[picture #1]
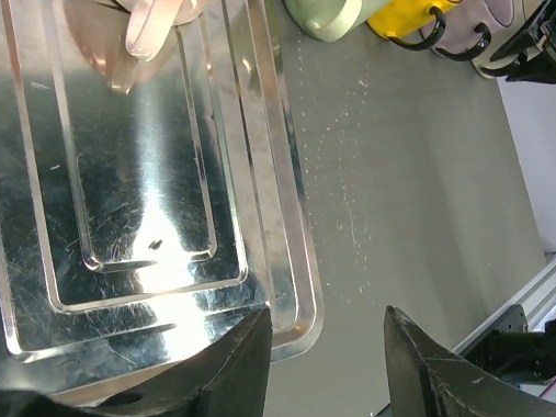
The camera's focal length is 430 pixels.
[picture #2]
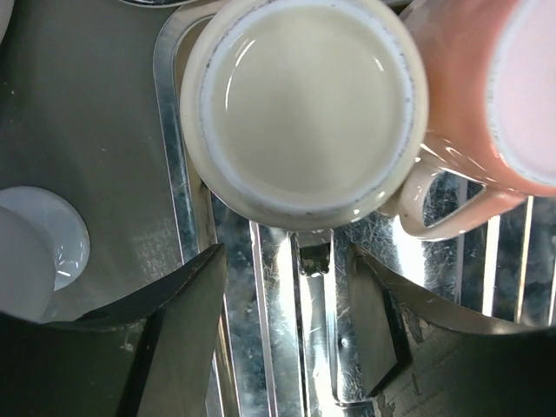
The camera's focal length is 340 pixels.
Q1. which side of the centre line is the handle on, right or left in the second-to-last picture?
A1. Left.

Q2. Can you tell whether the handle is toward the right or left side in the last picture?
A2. Right.

